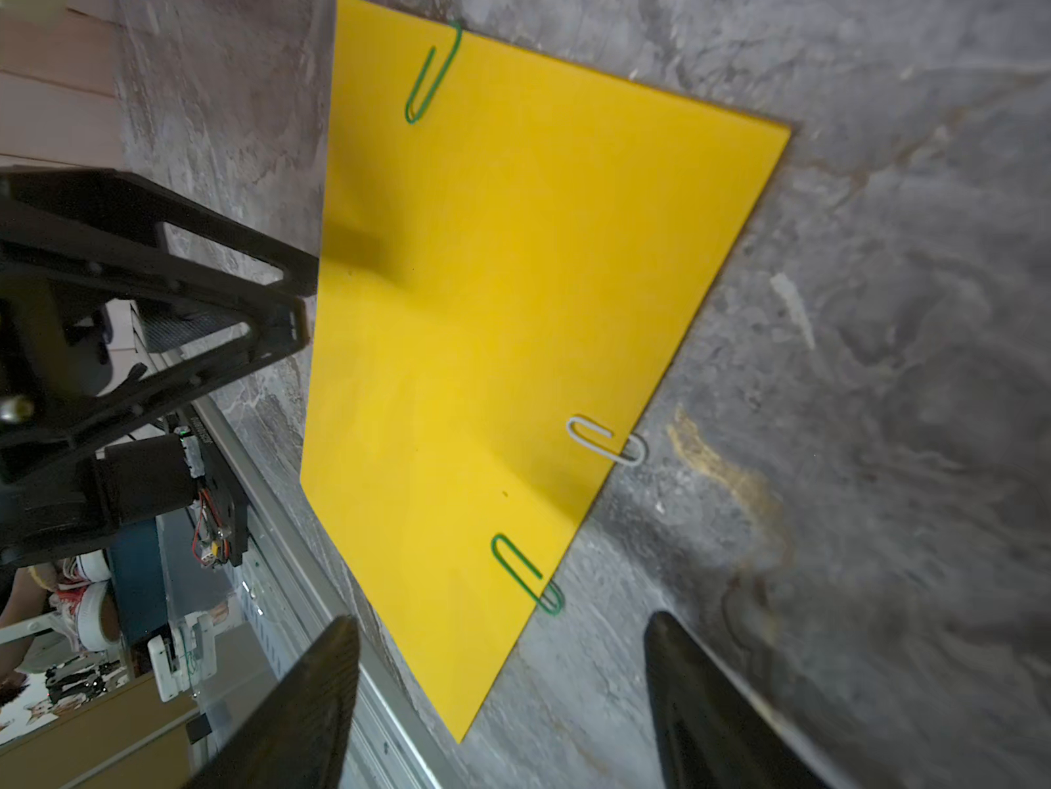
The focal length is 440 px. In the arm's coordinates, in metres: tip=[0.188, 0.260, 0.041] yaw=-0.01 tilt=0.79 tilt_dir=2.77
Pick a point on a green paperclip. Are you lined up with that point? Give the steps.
Green paperclip: at (550, 606)
Where the gripper would land if lowered straight down: (592, 572)
Gap right in the image ≈ -0.014 m
Gap up in the image ≈ -0.017 m
Image right, in the arm's axes = (cos(yaw), sin(yaw)) = (cos(-0.01), sin(-0.01)) = (1.000, -0.010)
Image up, in the arm's axes = (-sin(yaw), cos(yaw)) = (0.010, 1.000)
Move = gap right × image right + gap up × image up = -0.014 × (1.000, -0.010) + (-0.017) × (0.010, 1.000) = (-0.014, -0.017) m
New position = tip + move = (0.188, 0.260) + (-0.014, -0.017) = (0.174, 0.243) m
Length of the move = √((-0.014)² + (-0.017)²) = 0.022 m
Lined up (within 0.02 m)? 0.022 ≥ 0.02, so no
